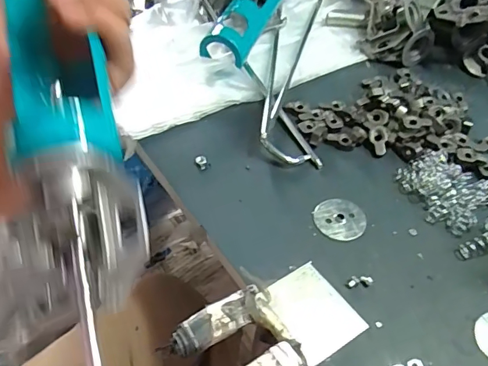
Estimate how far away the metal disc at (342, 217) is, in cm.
42.1
